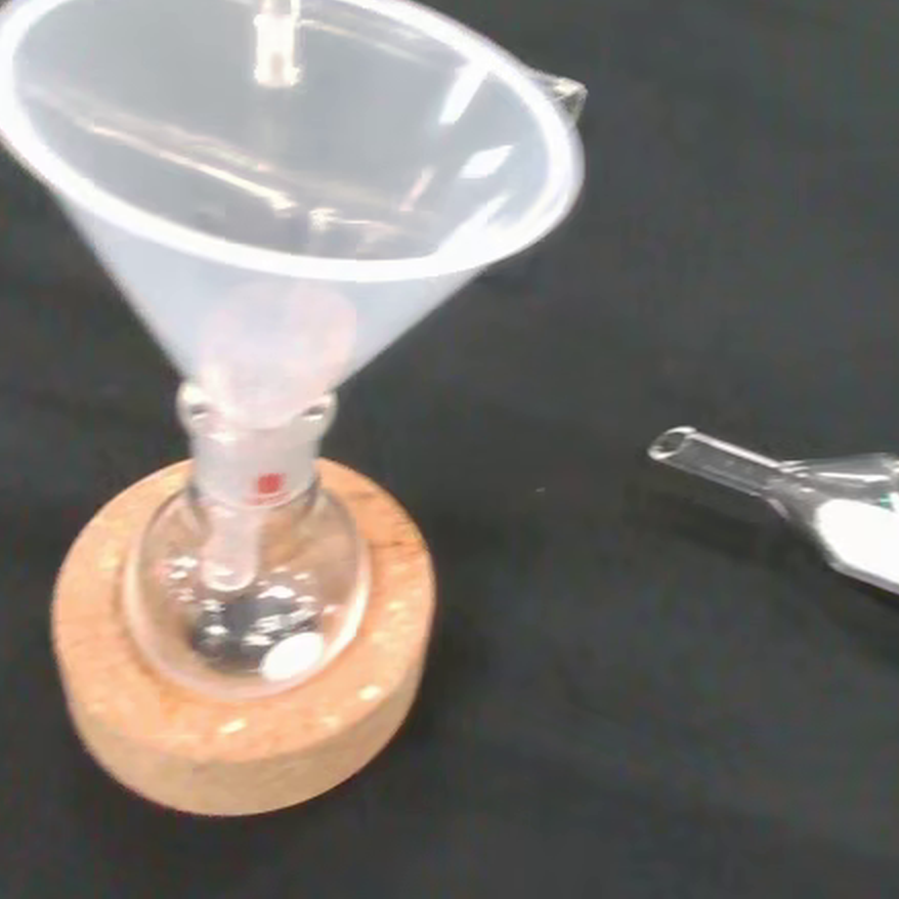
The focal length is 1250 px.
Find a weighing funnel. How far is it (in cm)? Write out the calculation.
Pixel: (883, 523)
Edges: (821, 554), (858, 456)
Size in pixels = sqrt((858 - 821)^2 + (554 - 456)^2) = 105 px
Real size: about 2.9 cm
Distance from the camera = focal length * real size / size in pixels = 1250 * 2.9 / 105 = 34.5 cm
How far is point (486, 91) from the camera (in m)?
0.22
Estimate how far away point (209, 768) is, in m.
0.26
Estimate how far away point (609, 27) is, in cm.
49.5
